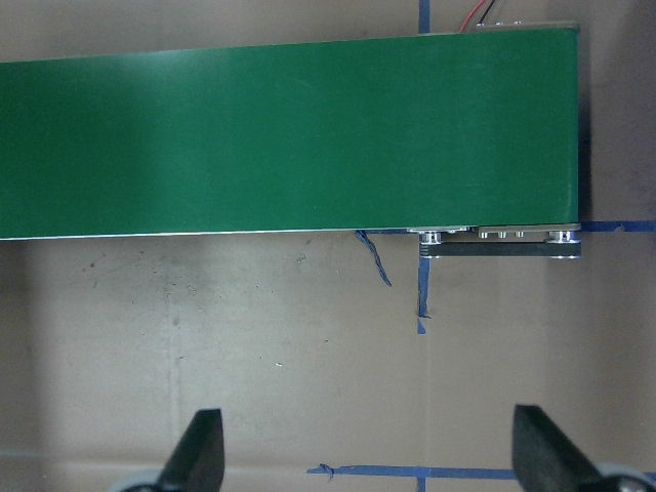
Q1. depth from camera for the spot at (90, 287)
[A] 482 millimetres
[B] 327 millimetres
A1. [A]

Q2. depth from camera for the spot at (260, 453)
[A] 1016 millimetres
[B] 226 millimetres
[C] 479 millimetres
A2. [C]

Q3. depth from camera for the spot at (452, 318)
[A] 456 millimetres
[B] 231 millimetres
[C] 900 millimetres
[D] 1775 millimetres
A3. [A]

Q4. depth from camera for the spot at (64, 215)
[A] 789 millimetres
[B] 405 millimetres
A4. [B]

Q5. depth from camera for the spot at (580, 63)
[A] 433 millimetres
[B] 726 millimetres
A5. [A]

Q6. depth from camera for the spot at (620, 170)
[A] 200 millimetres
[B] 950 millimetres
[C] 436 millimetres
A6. [C]

